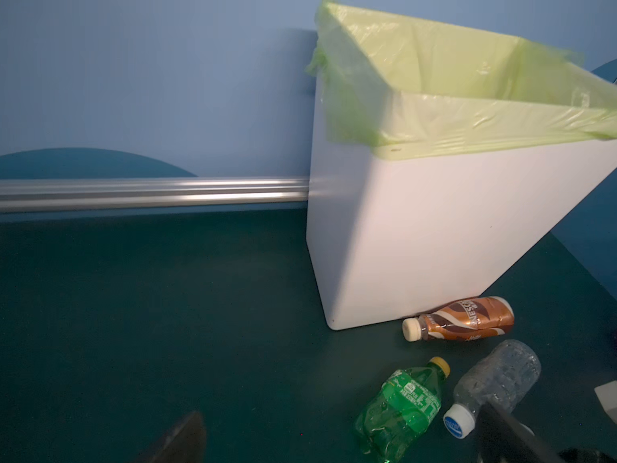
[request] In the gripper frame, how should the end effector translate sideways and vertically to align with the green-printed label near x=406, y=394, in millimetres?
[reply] 89 right, then 199 down
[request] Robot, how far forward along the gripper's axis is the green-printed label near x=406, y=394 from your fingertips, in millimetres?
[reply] 164
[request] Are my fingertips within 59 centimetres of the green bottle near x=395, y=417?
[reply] Yes.
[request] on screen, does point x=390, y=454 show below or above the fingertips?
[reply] Below.
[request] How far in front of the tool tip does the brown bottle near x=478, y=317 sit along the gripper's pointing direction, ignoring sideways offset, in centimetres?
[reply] 25.3
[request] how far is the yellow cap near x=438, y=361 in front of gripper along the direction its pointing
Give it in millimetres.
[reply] 213
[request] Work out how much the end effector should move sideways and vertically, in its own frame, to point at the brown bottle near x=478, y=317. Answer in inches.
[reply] 8.4 right, then 6.3 down
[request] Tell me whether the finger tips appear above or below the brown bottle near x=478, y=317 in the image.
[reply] Below.
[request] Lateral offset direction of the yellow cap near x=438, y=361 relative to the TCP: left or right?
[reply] right
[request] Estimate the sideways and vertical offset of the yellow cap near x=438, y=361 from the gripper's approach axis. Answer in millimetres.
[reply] 146 right, then 199 down
